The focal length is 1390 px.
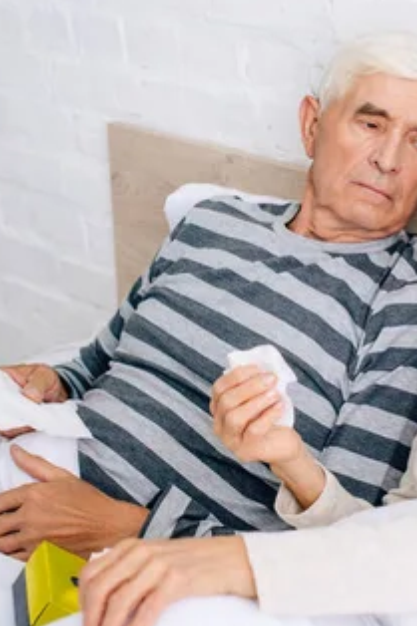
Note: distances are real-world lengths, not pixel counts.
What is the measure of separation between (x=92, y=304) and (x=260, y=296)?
2.41 feet

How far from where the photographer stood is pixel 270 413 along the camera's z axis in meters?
1.41

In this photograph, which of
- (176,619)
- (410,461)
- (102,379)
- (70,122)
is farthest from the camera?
(70,122)

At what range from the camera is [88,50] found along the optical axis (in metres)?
2.34

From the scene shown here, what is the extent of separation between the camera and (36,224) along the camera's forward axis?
260cm

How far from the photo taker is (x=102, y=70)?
2332mm

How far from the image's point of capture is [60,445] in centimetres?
184

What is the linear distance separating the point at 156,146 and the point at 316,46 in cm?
39

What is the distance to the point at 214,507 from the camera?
178cm

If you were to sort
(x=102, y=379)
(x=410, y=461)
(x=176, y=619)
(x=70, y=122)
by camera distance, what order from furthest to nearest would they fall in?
(x=70, y=122), (x=102, y=379), (x=410, y=461), (x=176, y=619)

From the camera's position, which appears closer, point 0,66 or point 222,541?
point 222,541

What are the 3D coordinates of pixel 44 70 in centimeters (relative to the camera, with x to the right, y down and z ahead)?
(-29, -43, 244)

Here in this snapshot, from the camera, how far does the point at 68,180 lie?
8.18ft

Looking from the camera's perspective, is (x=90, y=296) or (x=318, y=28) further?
(x=90, y=296)

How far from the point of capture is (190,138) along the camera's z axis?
2.22 meters

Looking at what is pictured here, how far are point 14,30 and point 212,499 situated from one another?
106 cm

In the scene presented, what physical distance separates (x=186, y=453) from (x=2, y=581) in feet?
1.07

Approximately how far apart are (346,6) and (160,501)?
73 cm

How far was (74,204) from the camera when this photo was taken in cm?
250

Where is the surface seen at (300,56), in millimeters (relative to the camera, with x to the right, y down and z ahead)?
(134, -374, 2010)

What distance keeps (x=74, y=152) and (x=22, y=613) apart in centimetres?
110

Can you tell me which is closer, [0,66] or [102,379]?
[102,379]

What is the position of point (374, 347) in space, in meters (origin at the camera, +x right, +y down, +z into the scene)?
(0.21, 0.04, 1.77)
